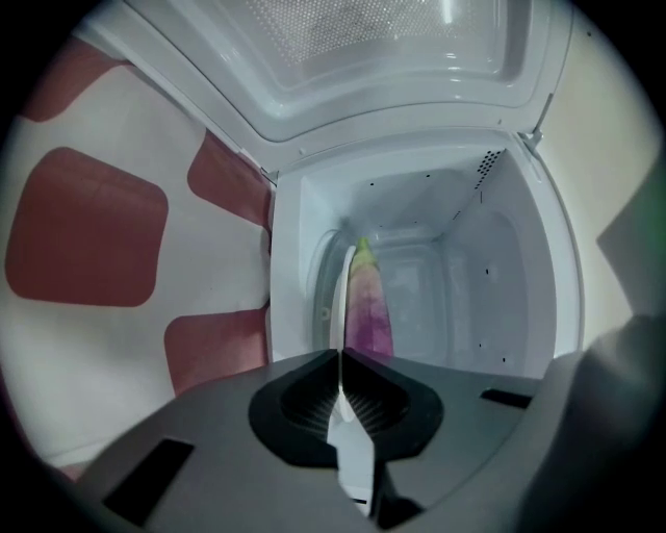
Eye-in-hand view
- i need the depth for the eggplant at pixel (367, 307)
No need to be exact.
- 132 mm
- Quick one: depth of the spot at pixel (304, 157)? No need to be exact.
- 106 mm
- Which has the lower depth value, the spot at pixel (445, 152) or the spot at pixel (455, 258)?
- the spot at pixel (445, 152)
